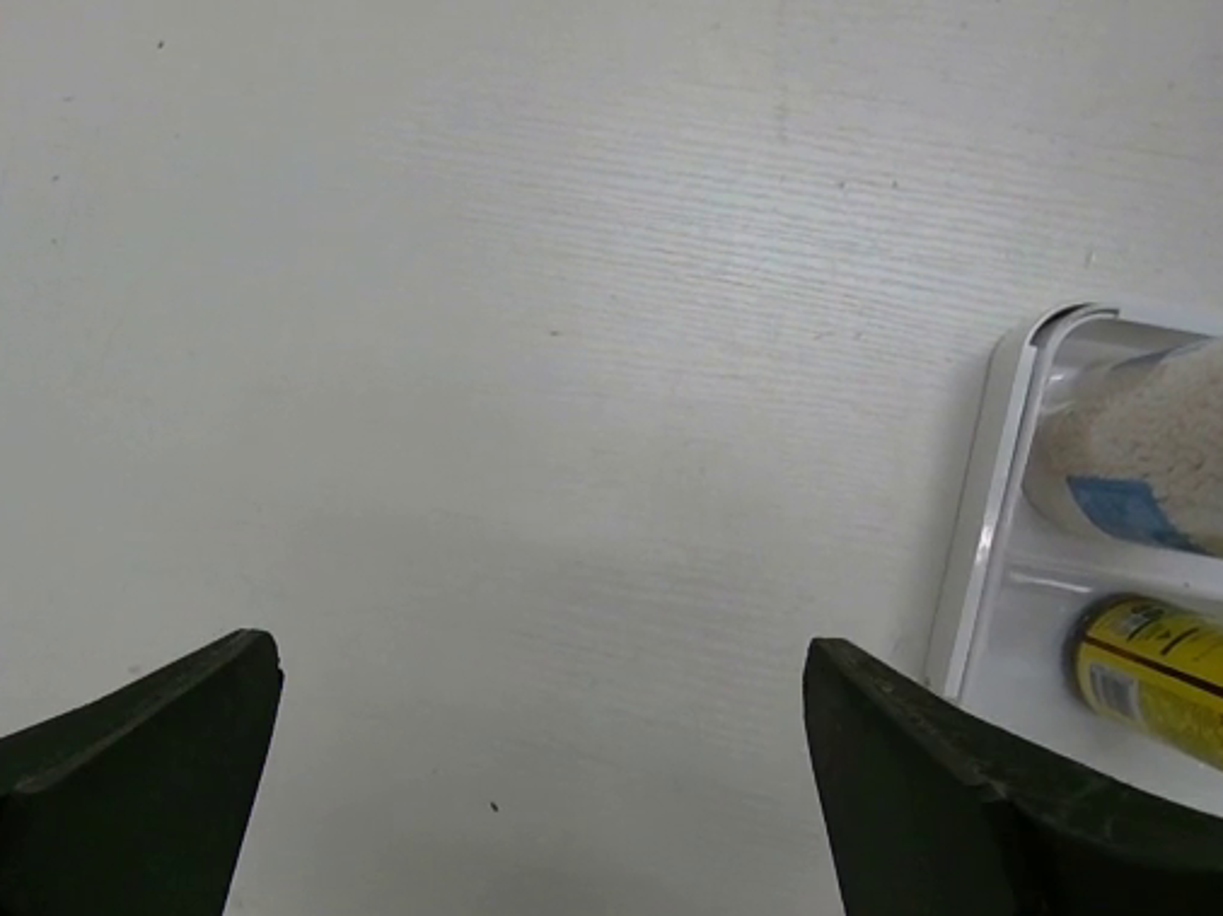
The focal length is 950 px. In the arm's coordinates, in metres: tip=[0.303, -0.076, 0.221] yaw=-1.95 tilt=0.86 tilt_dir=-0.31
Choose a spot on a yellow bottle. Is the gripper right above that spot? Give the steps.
Yellow bottle: at (1180, 680)
Going straight down, the gripper lands at: (606, 580)
Gap right in the picture ≈ 0.165 m
Gap up in the picture ≈ -0.022 m
Picture right, in the arm's axes = (cos(yaw), sin(yaw)) = (cos(-1.95), sin(-1.95)) = (-0.370, -0.929)
Picture up, in the arm's axes = (-sin(yaw), cos(yaw)) = (0.929, -0.370)
Move = gap right * picture right + gap up * picture up = 0.165 * (-0.370, -0.929) + (-0.022) * (0.929, -0.370) = (-0.081, -0.145) m
Goal = tip + move = (0.303, -0.076) + (-0.081, -0.145) = (0.222, -0.221) m
Length of the move = sqrt((-0.081)^2 + (-0.145)^2) = 0.166 m
Lined up (within 0.02 m)? 0.166 >= 0.02, so no
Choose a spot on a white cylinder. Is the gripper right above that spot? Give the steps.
White cylinder: at (1192, 448)
Going straight down, the gripper lands at: (606, 580)
Gap right in the picture ≈ 0.142 m
Gap up in the picture ≈ 0.040 m
Picture right, in the arm's axes = (cos(yaw), sin(yaw)) = (cos(-1.95), sin(-1.95)) = (-0.370, -0.929)
Picture up, in the arm's axes = (-sin(yaw), cos(yaw)) = (0.929, -0.370)
Move = gap right * picture right + gap up * picture up = 0.142 * (-0.370, -0.929) + 0.040 * (0.929, -0.370) = (-0.015, -0.147) m
Goal = tip + move = (0.303, -0.076) + (-0.015, -0.147) = (0.288, -0.223) m
Length of the move = sqrt((-0.015)^2 + (-0.147)^2) = 0.148 m
Lined up (within 0.02 m)? 0.148 >= 0.02, so no
